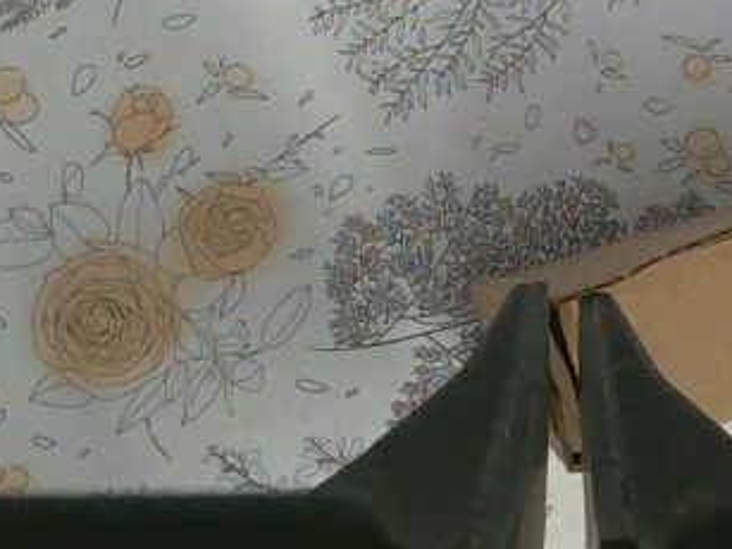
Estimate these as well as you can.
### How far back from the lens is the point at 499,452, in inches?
3 inches

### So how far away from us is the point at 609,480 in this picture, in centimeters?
8 centimeters

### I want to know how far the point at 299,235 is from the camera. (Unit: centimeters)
30 centimeters

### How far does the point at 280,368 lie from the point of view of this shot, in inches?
12 inches

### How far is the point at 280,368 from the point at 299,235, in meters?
0.04 meters

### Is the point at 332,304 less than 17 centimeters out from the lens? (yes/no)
no

